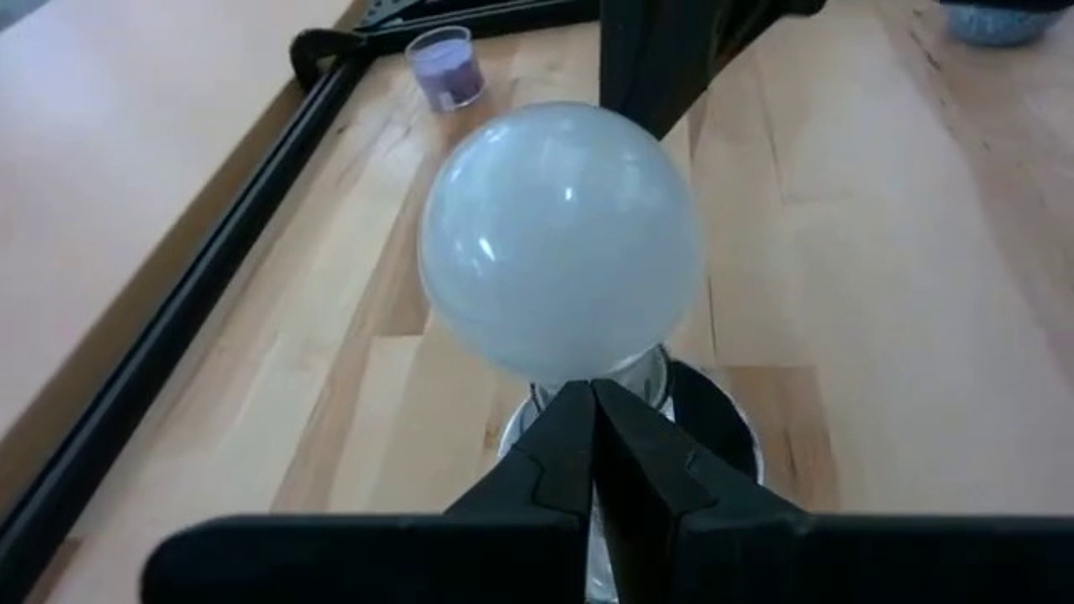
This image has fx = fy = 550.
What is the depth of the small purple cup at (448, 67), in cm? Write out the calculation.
Actual size ≈ 4.6 cm
Endpoints: (417, 78), (476, 58)
Size in pixels = √((476 − 417)² + (78 − 58)²) = 62 px
Distance from the camera = focal length × actual size ÷ size in pixels = 550 × 4.6 ÷ 62 = 40.8 cm
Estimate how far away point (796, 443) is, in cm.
20.5
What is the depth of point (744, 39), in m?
0.15
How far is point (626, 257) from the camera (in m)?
0.11
